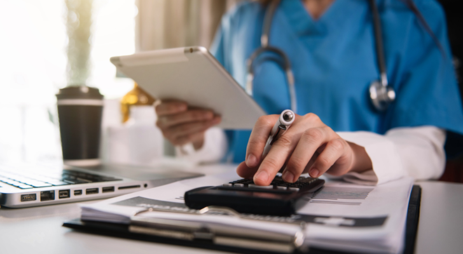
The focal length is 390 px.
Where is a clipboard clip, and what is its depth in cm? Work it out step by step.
Position in the image: (218, 232)
Edge pixels: (130, 220), (307, 245)
Size in the image = sqrt((307 - 130)**2 + (245 - 220)**2) = 179 px
Real size ~ 13.2 cm
Depth = focal length * real size / size in the image = 390 * 13.2 / 179 = 28.8 cm
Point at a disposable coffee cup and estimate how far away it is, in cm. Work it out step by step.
Position in the image: (80, 124)
Edge pixels: (78, 86), (82, 166)
Size in the image = sqrt((82 - 78)**2 + (166 - 86)**2) = 80 px
Real size ~ 13.5 cm
Depth = focal length * real size / size in the image = 390 * 13.5 / 80 = 65.8 cm
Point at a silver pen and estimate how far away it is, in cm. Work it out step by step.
Position in the image: (279, 129)
Edge pixels: (262, 158), (291, 111)
Size in the image = sqrt((291 - 262)**2 + (158 - 111)**2) = 55 px
Real size ~ 5.8 cm
Depth = focal length * real size / size in the image = 390 * 5.8 / 55 = 41.1 cm
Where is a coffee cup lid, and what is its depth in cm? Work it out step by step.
Position in the image: (79, 93)
Edge pixels: (56, 94), (102, 95)
Size in the image = sqrt((102 - 56)**2 + (95 - 94)**2) = 46 px
Real size ~ 7.6 cm
Depth = focal length * real size / size in the image = 390 * 7.6 / 46 = 64.4 cm
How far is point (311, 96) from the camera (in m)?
0.83
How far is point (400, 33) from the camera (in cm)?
77.8
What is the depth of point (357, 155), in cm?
49.9
